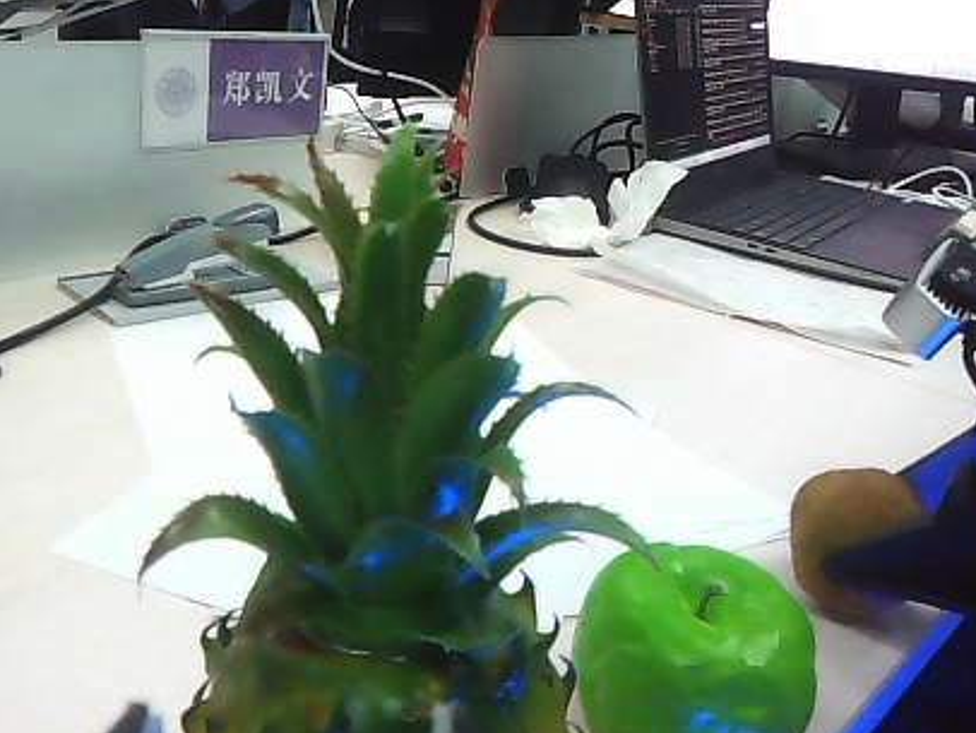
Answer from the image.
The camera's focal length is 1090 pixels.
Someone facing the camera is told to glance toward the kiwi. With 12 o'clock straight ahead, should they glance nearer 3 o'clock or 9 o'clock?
9 o'clock

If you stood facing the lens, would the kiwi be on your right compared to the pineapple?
no

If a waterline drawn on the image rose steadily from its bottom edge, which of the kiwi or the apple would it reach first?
the apple

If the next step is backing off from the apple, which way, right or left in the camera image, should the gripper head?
left

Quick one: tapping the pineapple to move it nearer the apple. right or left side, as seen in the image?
left

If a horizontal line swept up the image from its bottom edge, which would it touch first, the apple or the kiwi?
the apple

